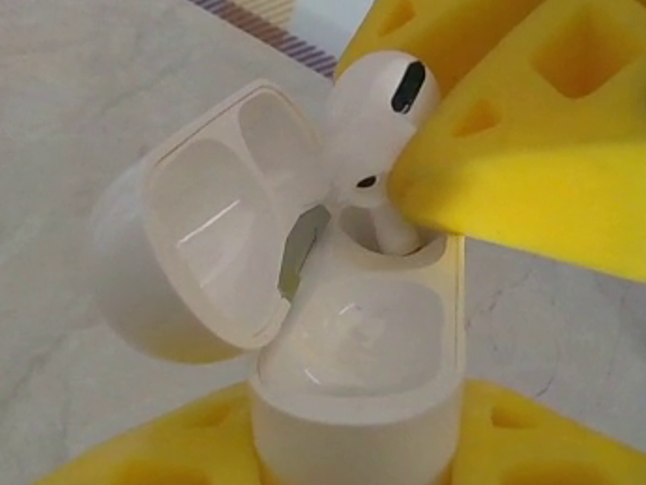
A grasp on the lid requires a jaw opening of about 0.8 in.
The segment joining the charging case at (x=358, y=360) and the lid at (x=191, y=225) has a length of 0.8 in.
